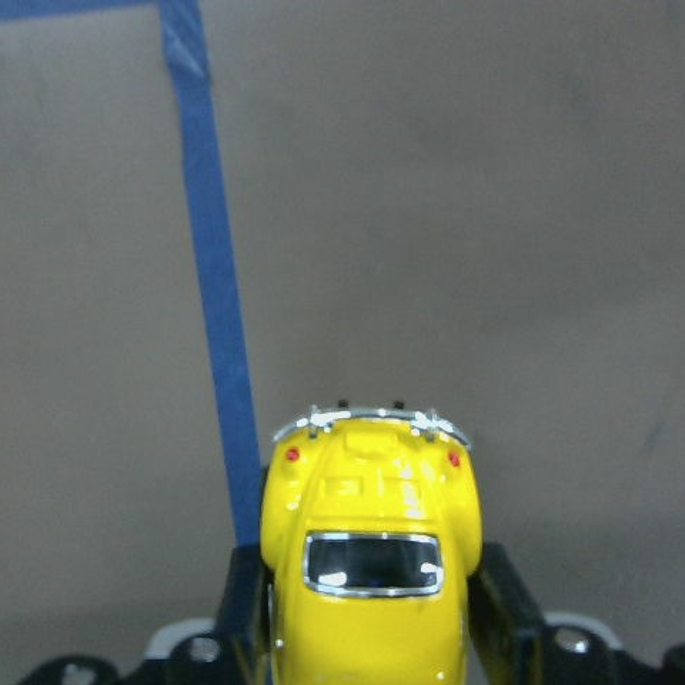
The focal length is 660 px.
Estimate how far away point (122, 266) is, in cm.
17.6
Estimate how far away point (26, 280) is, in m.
0.177
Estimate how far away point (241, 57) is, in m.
0.165
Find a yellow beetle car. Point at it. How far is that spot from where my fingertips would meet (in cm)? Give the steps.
Where the fingertips would meet: pixel (367, 581), depth ≈ 16.0 cm
Yellow beetle car: pixel (370, 507), depth ≈ 13.3 cm
Ahead = object depth - fingertip depth = 13.3 - 16.0 = -2.7 cm
Right of the fingertips ≈ -0.1 cm
Down from the fingertips ≈ -2.5 cm
Straight-line distance = √(ahead² + right² + down²) = √((-2.7)² + (-0.1)² + (-2.5)²) = 3.7 cm
